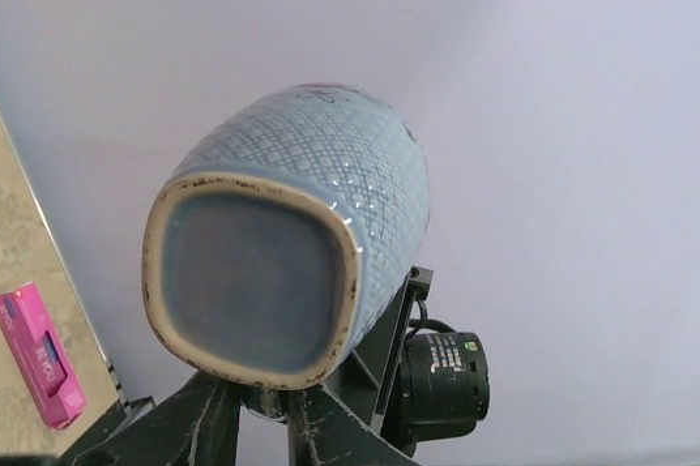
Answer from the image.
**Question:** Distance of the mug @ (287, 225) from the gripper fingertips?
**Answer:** about 65 mm

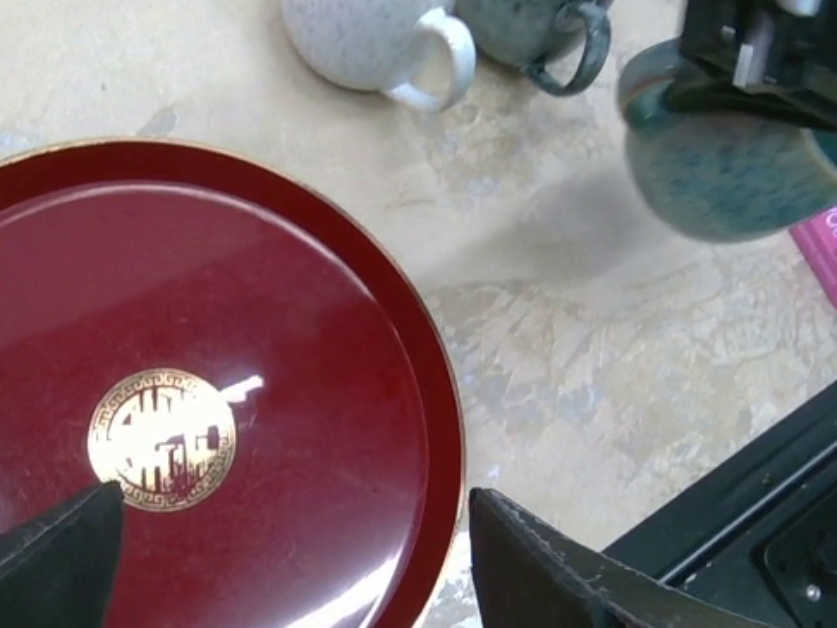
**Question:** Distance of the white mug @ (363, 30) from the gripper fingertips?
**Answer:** about 296 mm

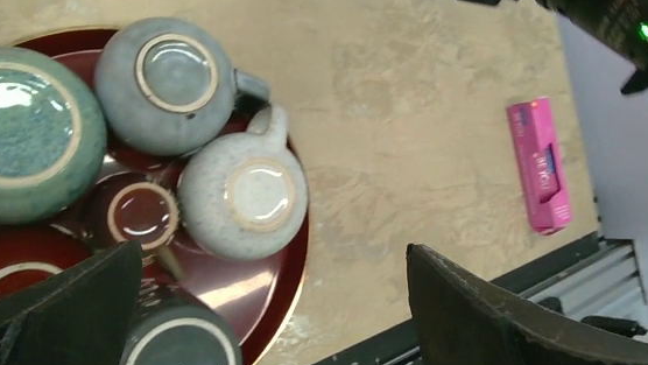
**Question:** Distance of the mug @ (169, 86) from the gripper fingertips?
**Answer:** about 183 mm

